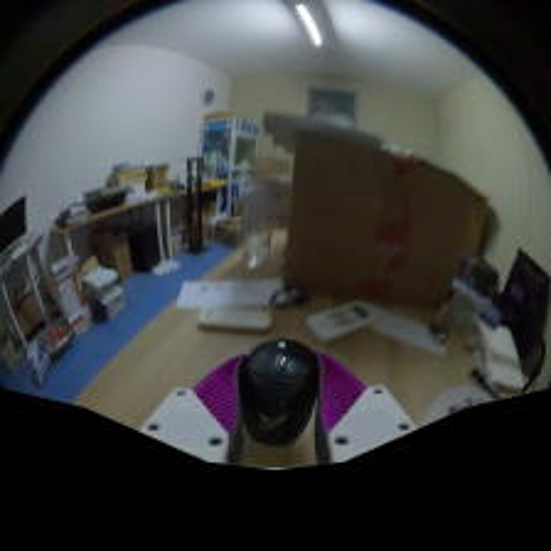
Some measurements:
i need the depth for point (212, 244)
A) 18.4 ft
B) 9.3 ft
C) 36.2 ft
Answer: B
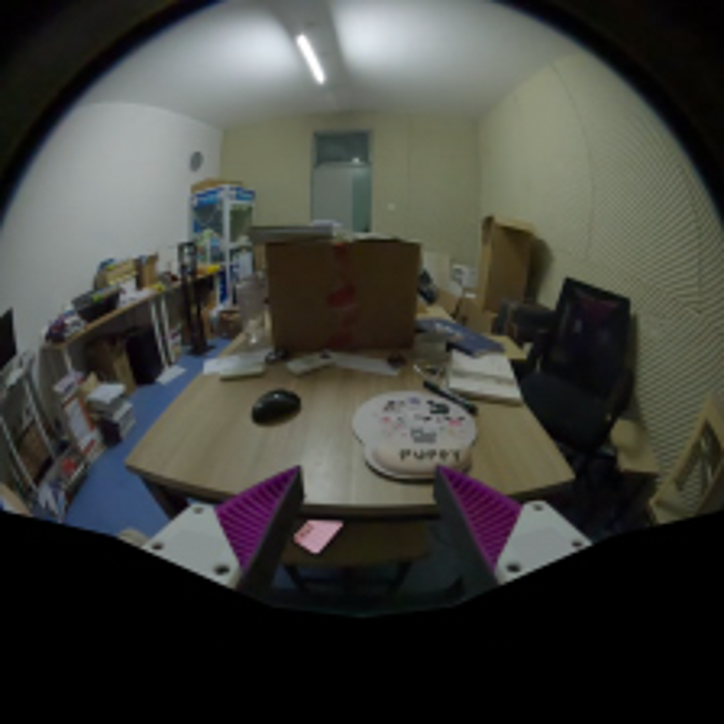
i need the depth for point (221, 195)
A) 9.1 ft
B) 4.3 ft
C) 19.1 ft
D) 2.1 ft
Answer: A
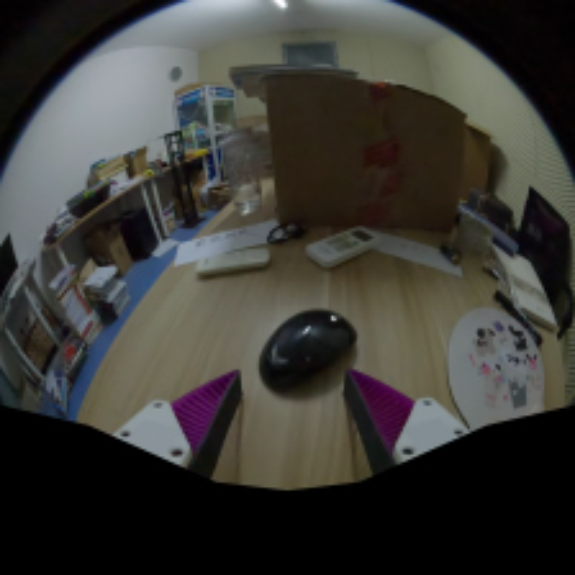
i need the depth for point (175, 155)
A) 6.7 ft
B) 4.6 ft
Answer: A
